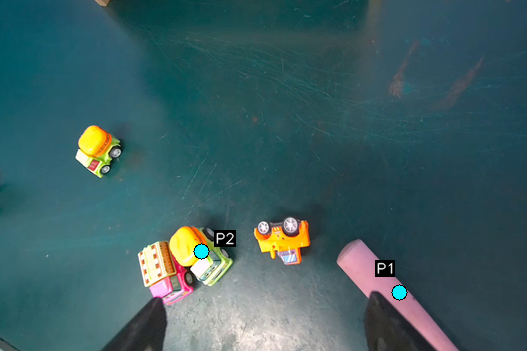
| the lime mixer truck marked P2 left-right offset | Left by 0.047 metres. |
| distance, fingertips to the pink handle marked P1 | 0.125 metres. |
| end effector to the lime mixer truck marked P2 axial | 0.093 metres. |
